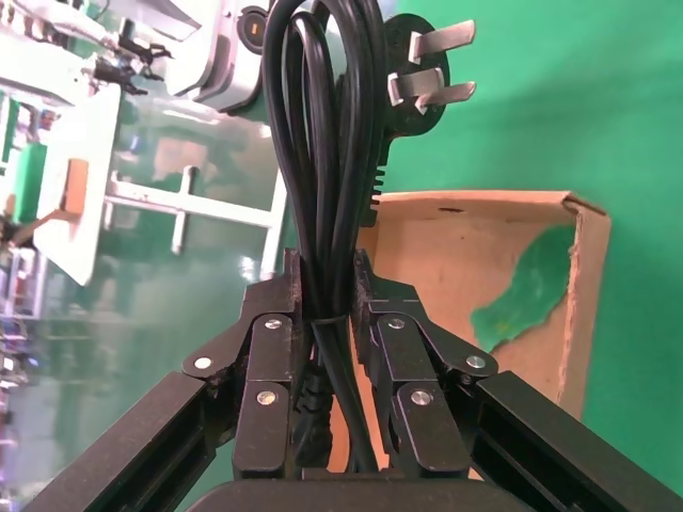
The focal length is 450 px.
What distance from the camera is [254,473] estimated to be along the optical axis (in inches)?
2.96

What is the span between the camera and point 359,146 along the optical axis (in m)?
0.135

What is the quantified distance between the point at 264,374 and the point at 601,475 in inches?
2.40

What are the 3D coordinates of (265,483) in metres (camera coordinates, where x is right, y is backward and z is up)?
(-0.012, -0.068, -0.034)

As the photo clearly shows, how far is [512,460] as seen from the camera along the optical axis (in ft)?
0.319

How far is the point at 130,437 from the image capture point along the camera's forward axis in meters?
0.080

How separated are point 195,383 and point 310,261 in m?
0.062

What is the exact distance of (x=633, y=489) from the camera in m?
0.080

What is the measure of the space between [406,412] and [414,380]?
0.034 ft

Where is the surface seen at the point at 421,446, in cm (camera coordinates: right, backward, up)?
(1.3, -8.1, -3.3)

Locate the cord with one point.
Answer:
[321,129]

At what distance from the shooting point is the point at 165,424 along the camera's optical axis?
83 mm

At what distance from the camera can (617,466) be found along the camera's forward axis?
0.084m

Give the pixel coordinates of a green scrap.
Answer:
(529, 293)

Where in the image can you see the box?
(474,245)

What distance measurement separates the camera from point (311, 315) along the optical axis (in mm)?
150
